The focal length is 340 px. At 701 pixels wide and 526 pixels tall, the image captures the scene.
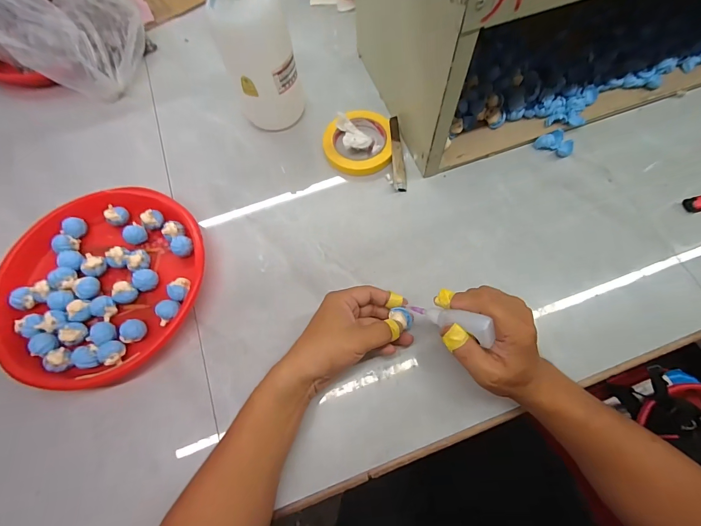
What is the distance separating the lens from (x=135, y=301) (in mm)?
441

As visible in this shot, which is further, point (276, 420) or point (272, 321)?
point (272, 321)

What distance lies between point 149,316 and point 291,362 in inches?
8.66

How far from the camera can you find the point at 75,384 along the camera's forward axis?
0.38 meters

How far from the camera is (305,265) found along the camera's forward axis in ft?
1.50

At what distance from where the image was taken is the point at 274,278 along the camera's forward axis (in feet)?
1.48

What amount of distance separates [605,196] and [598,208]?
2.2 centimetres

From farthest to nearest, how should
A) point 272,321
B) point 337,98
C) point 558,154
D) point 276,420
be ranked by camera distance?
point 337,98, point 558,154, point 272,321, point 276,420

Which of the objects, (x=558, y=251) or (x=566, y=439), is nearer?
(x=566, y=439)

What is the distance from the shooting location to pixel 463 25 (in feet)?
0.96

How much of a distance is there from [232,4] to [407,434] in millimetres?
525

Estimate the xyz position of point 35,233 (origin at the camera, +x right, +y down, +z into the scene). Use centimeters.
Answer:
(-40.7, -3.7, 45.3)

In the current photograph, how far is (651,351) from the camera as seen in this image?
39.3 centimetres

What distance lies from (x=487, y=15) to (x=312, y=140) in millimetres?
310

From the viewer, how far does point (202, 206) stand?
49.6 cm

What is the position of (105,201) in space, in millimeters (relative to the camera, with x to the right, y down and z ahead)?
(-331, -83, 473)

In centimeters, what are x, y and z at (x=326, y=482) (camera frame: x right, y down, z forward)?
(-2.5, 23.2, 36.3)

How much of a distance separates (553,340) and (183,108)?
25.33 inches

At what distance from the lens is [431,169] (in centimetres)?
47.4

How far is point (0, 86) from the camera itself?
1.943ft

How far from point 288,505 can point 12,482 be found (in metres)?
0.32

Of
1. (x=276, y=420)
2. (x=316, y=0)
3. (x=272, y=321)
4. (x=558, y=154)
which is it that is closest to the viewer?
(x=276, y=420)

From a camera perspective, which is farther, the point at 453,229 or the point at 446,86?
the point at 453,229
